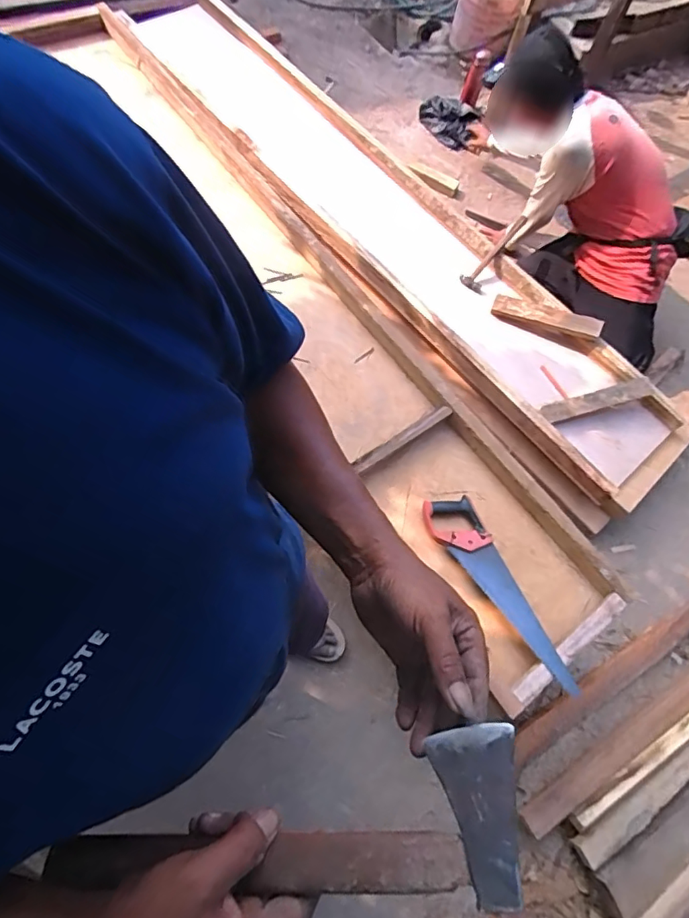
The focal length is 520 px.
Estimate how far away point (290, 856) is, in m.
0.35
